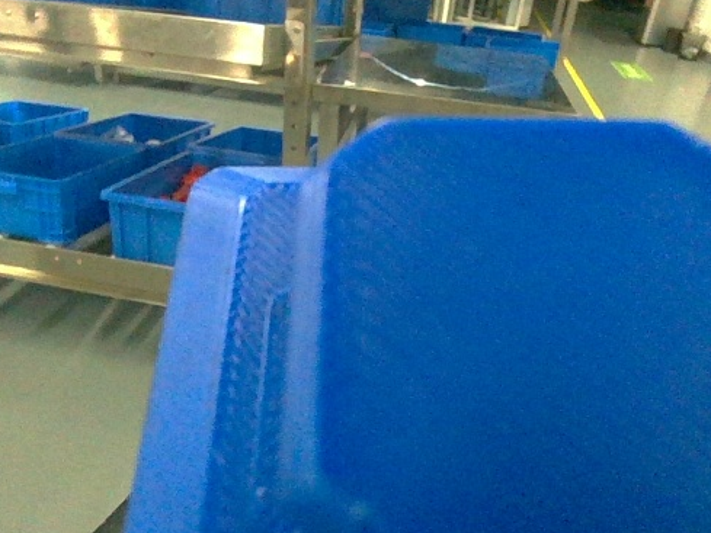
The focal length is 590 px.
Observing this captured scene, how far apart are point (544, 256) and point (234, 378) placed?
3.8 cm

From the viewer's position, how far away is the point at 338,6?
172.3 cm

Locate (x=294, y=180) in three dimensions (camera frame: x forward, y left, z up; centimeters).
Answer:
(8.3, 0.9, 1.2)

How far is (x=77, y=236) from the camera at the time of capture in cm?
143.8

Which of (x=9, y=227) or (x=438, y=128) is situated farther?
(x=9, y=227)

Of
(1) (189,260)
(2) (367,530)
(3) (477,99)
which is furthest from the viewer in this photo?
(3) (477,99)

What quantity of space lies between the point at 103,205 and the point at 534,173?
163.8 cm

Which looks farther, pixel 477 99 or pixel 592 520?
pixel 477 99

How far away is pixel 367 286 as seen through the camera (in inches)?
2.32

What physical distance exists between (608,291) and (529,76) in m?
1.495

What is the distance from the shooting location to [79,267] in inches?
53.04

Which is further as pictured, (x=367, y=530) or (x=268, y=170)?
(x=268, y=170)

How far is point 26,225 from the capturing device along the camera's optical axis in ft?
4.576

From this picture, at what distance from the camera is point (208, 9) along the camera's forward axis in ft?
4.842

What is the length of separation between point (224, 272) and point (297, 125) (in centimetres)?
118.1

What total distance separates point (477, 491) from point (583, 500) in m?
0.011

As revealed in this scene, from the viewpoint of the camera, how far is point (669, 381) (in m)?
0.059

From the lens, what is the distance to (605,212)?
0.204 feet

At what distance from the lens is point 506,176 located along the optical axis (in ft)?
0.206

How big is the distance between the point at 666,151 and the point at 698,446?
3.0 centimetres

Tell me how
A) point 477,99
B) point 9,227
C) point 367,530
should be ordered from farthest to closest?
point 9,227, point 477,99, point 367,530

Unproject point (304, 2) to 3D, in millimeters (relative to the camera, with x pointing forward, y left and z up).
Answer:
(1094, 96, 501)

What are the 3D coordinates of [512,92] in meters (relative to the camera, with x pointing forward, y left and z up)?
(1.272, -0.342, 0.381)
